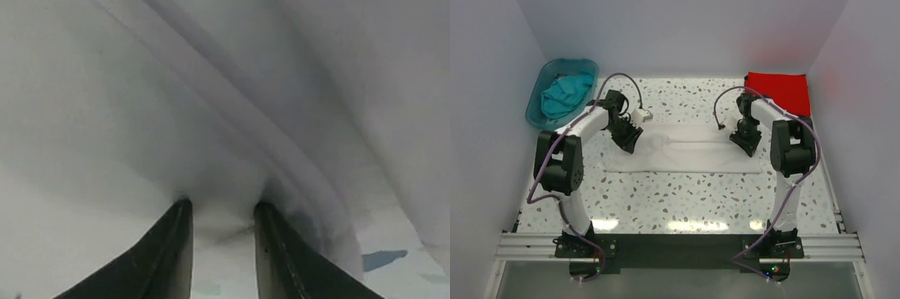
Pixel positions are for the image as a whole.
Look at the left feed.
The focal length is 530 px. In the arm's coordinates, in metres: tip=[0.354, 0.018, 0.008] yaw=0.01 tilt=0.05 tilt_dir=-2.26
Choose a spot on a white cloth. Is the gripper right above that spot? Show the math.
White cloth: pixel (54, 58)
Where the gripper would land: (222, 202)
Offset right in the image: about -0.036 m
Offset up in the image: about 0.050 m
Image right, in the arm's axes = (cos(yaw), sin(yaw)) = (cos(0.01), sin(0.01)) = (1.000, 0.010)
Image up, in the arm's axes = (-sin(yaw), cos(yaw)) = (-0.010, 1.000)
Move = offset right * image right + offset up * image up = -0.036 * (1.000, 0.010) + 0.050 * (-0.010, 1.000) = (-0.036, 0.050) m
Goal = tip + move = (0.354, 0.018) + (-0.036, 0.050) = (0.318, 0.068) m
Distance to move = sqrt((-0.036)^2 + 0.050^2) = 0.062 m
Lined up (within 0.02 m)? 0.062 >= 0.02, so no
